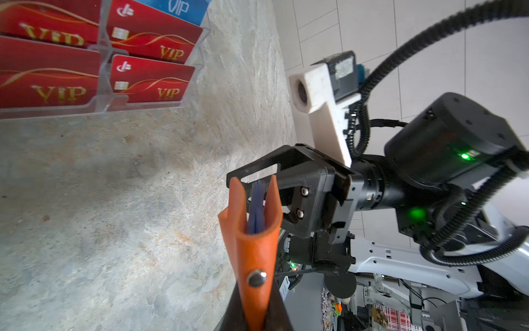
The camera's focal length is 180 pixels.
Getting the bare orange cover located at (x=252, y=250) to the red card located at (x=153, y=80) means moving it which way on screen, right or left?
left
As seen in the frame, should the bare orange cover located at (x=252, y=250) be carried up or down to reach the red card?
up
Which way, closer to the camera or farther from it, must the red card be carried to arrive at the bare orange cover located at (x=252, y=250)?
closer
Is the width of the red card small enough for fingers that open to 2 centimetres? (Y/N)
N
